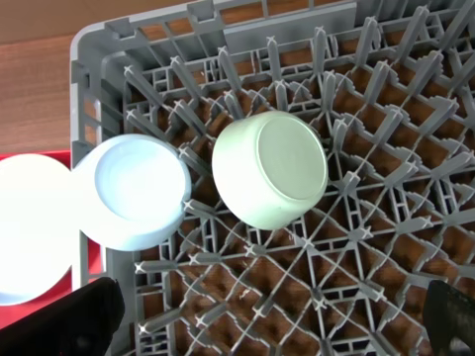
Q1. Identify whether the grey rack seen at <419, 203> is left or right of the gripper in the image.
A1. right

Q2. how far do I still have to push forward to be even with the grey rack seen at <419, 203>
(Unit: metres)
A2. 0.238

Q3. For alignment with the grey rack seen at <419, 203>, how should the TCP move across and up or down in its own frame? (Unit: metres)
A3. right: 0.162, down: 0.101

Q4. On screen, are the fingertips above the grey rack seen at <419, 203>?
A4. no

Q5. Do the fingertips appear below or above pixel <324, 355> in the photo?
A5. above

